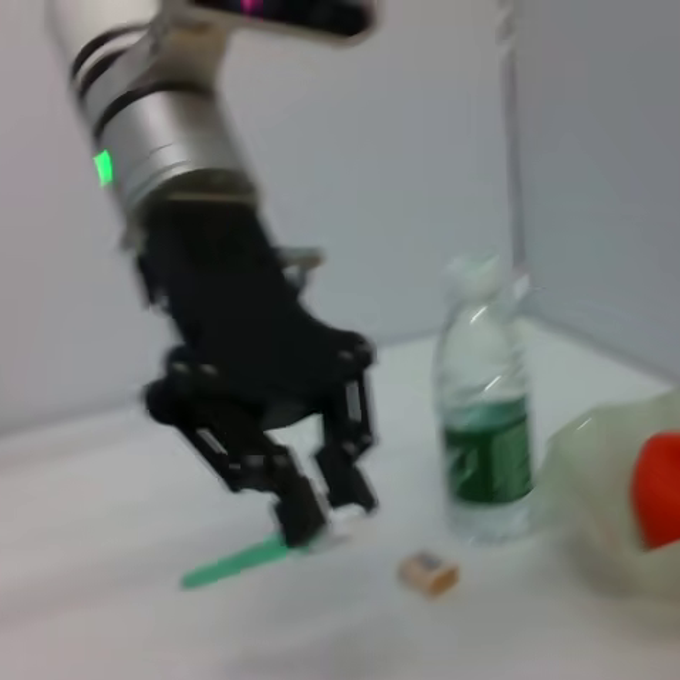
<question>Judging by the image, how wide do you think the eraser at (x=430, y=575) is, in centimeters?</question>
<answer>2.4 centimeters.</answer>
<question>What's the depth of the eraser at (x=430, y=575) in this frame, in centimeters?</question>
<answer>51.0 centimeters.</answer>
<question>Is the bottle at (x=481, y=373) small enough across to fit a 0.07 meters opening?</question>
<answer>Yes.</answer>
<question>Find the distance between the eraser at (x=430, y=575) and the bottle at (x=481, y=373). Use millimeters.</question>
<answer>124 millimeters.</answer>
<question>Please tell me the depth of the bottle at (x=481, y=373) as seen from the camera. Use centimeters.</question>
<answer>52.2 centimeters.</answer>
